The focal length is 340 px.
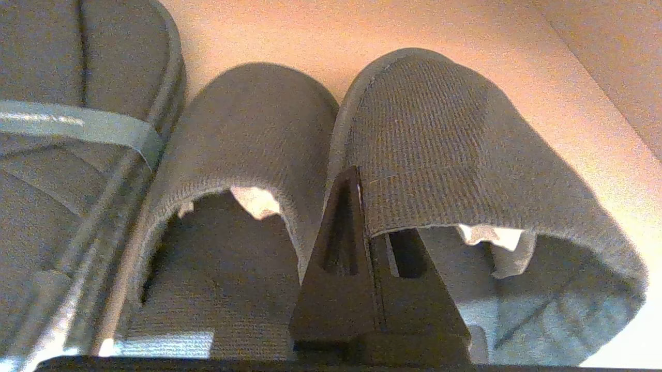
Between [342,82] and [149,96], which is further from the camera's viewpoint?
[342,82]

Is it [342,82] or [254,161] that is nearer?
[254,161]

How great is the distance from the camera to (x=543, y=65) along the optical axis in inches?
14.50

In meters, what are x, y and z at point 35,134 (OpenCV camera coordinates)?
(-0.148, -0.028, 0.166)

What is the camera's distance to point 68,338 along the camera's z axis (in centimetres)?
14.3

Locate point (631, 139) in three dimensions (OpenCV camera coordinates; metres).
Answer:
(0.299, -0.051, 0.333)

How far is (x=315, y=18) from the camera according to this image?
0.321 m

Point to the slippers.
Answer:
(413, 150)

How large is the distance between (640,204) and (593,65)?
179 mm

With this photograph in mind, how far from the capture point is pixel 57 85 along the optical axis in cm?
18.3

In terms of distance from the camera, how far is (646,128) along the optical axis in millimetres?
332

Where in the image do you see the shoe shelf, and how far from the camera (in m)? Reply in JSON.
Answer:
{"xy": [492, 47], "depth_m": 0.364}

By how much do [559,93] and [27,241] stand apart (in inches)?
17.45

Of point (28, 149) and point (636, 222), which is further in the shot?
point (636, 222)

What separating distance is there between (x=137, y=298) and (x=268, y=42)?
0.230 metres

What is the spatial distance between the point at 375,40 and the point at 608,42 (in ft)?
0.855

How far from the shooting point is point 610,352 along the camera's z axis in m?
0.216

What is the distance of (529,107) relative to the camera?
1.077ft

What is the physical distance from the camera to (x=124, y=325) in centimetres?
15.6
